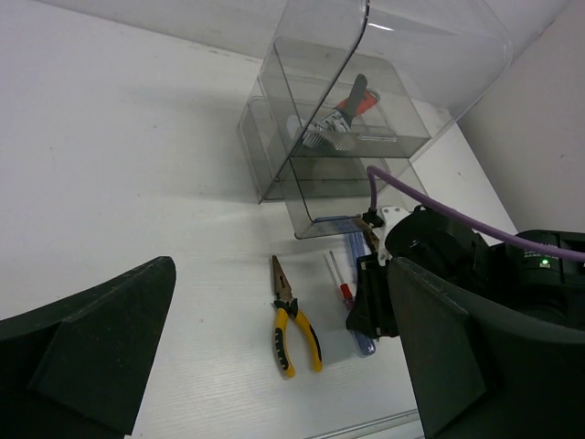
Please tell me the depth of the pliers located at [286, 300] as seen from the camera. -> Approximately 0.468 meters
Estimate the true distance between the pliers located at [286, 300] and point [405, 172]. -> Approximately 0.342 meters
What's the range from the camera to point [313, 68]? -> Approximately 0.405 meters
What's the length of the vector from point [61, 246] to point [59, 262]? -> Approximately 0.021 meters
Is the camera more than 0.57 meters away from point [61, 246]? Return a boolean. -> False
